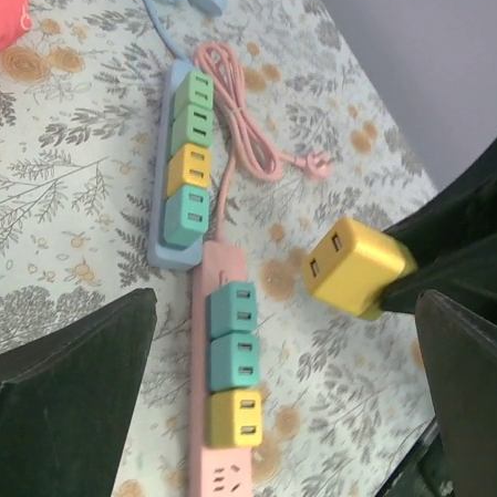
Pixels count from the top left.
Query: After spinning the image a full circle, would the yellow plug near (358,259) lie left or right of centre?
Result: right
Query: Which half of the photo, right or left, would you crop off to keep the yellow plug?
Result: left
